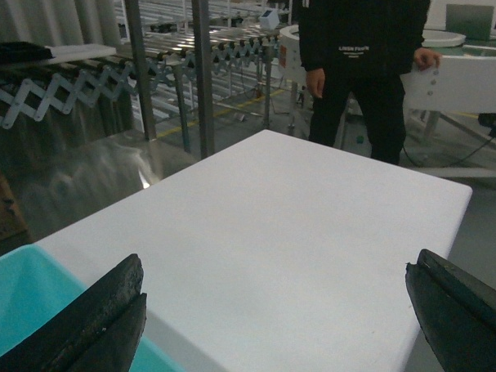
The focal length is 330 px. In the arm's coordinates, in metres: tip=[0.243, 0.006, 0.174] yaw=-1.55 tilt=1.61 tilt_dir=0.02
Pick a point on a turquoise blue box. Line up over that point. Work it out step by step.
Turquoise blue box: pixel (19, 303)
Spot straight below the gripper: below the picture
Offset right in the picture ≈ -0.243 m
Offset up in the picture ≈ 0.162 m
Picture right, in the arm's axes = (cos(yaw), sin(yaw)) = (cos(-1.55), sin(-1.55)) = (0.021, -1.000)
Picture up, in the arm's axes = (-sin(yaw), cos(yaw)) = (1.000, 0.021)
Move = offset right × picture right + offset up × picture up = -0.243 × (0.021, -1.000) + 0.162 × (1.000, 0.021) = (0.157, 0.246) m
Target = tip + move = (0.243, 0.006) + (0.157, 0.246) = (0.400, 0.252) m
Length of the move = √(0.157² + 0.246²) = 0.292 m
Already lined up (within 0.02 m)? 0.292 ≥ 0.02, so no
